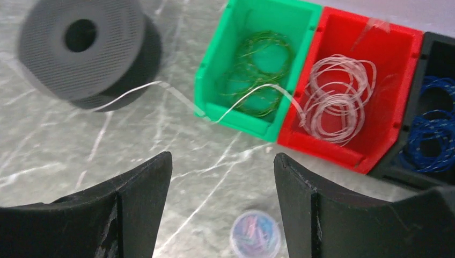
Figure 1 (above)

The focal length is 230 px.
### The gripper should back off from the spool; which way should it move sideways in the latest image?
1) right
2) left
1

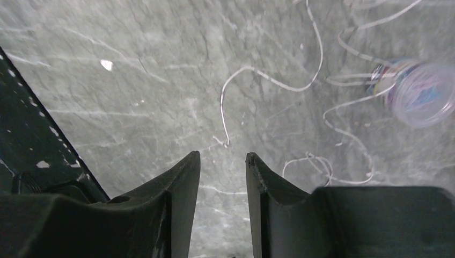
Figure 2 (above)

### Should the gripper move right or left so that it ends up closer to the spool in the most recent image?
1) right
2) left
1

